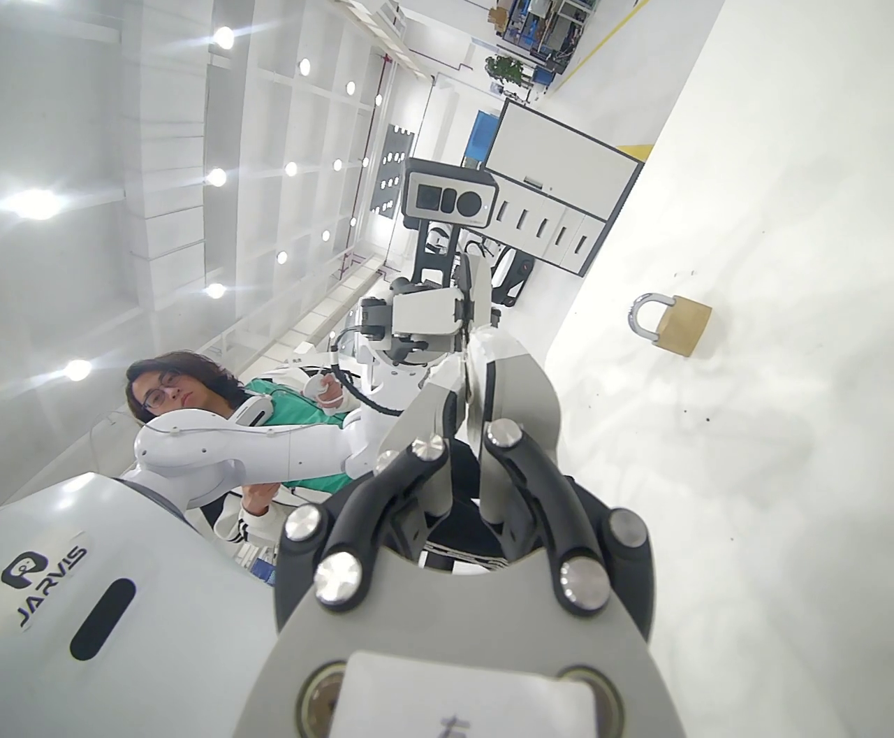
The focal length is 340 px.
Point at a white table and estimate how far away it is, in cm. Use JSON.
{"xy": [768, 525], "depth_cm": 17.8}
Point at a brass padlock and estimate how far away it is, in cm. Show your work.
Location: (684, 327)
Opposite edges: (657, 347), (676, 295)
Size in pixels = √((676 − 657)² + (347 − 295)²) = 55 px
Real size ≈ 4.5 cm
Distance = focal length × real size ÷ size in pixels = 340 × 4.5 ÷ 55 = 27.8 cm
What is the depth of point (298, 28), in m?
3.721
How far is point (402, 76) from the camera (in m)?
5.574
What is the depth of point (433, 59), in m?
5.489
